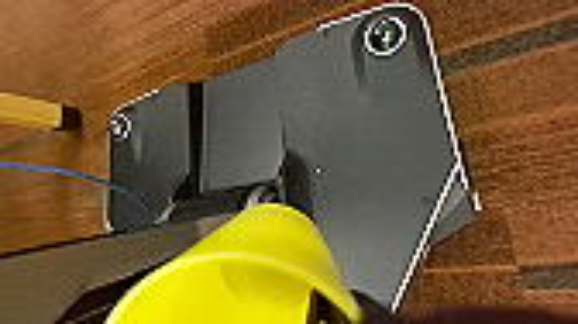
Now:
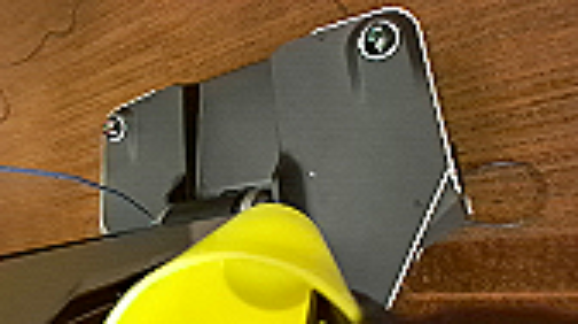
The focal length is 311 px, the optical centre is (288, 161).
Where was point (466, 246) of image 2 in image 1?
hidden
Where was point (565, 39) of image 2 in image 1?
out of view
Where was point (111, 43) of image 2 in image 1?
out of view
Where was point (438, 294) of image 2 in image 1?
hidden
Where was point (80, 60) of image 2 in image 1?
out of view
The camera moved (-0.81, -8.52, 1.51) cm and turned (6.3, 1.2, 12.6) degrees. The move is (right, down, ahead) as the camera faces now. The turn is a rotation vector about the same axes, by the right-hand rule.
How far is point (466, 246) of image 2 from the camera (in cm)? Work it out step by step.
In image 1: hidden, so can't triangulate
Estimated depth: about 59.6 cm
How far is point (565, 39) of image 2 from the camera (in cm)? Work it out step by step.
In image 1: out of view, so can't triangulate
Estimated depth: about 54.4 cm
